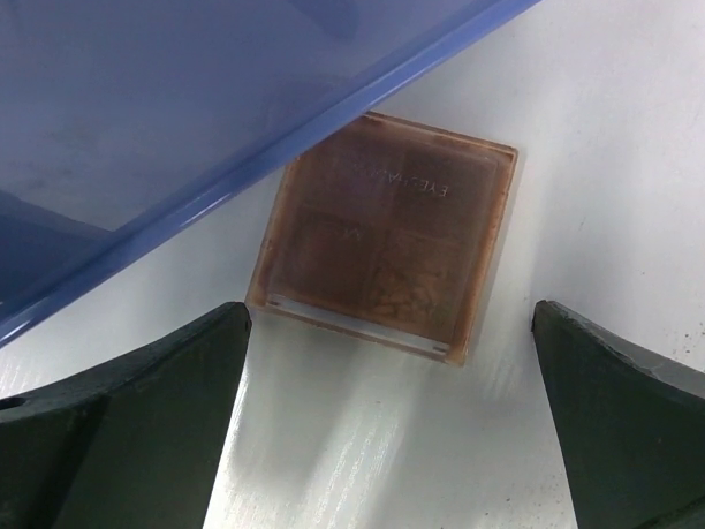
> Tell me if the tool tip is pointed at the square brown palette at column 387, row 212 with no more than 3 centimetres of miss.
yes
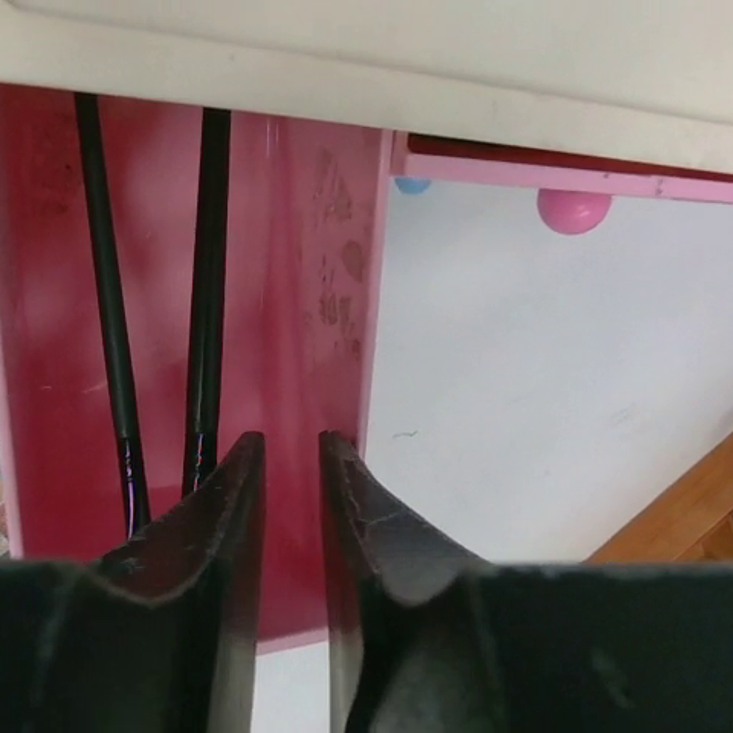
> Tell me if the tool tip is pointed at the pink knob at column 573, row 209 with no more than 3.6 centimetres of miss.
no
